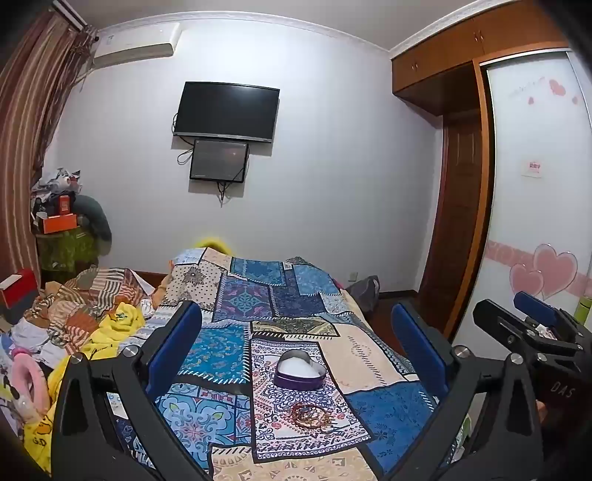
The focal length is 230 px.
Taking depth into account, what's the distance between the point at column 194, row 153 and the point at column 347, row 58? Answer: Approximately 1.55 metres.
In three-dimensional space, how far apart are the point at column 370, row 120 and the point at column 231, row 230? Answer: Approximately 1.48 metres.
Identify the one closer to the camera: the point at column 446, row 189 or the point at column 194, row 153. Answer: That's the point at column 194, row 153.
